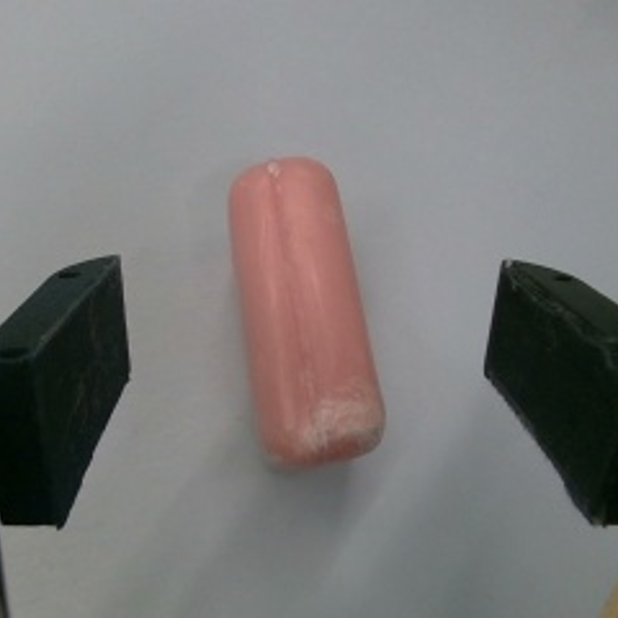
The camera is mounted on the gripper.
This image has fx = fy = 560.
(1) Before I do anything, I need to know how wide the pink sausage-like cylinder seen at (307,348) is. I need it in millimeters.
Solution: about 28 mm
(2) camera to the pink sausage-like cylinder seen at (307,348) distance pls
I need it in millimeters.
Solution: about 129 mm
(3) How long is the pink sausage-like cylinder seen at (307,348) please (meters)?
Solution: about 0.075 m
